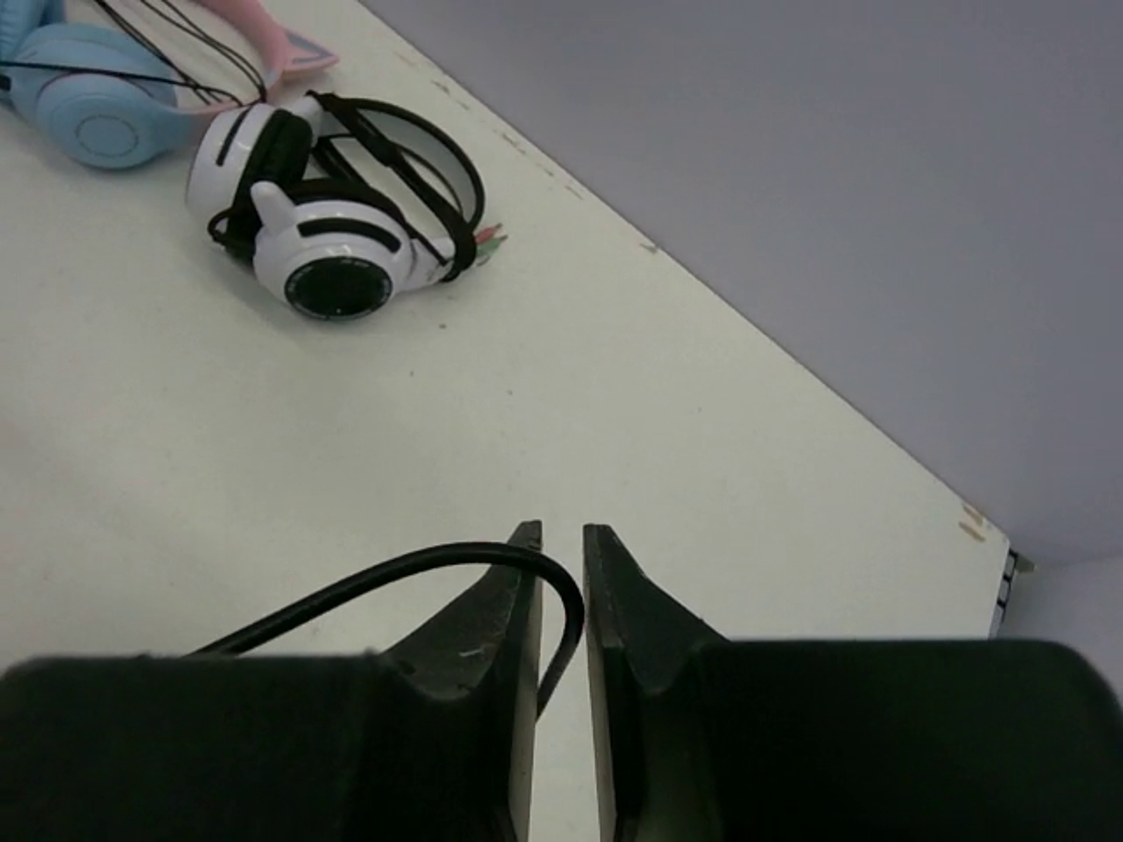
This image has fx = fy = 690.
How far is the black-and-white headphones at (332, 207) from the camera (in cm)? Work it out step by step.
True size ≈ 18.2 cm
Edges: (187, 184), (475, 230)
Size in the image = √((475 − 187)² + (230 − 184)²) = 292 px
Distance = focal length × true size ÷ size in the image = 690 × 18.2 ÷ 292 = 43.0 cm
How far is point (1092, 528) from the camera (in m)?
0.608
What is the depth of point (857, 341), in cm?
59.4
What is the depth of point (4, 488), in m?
0.375
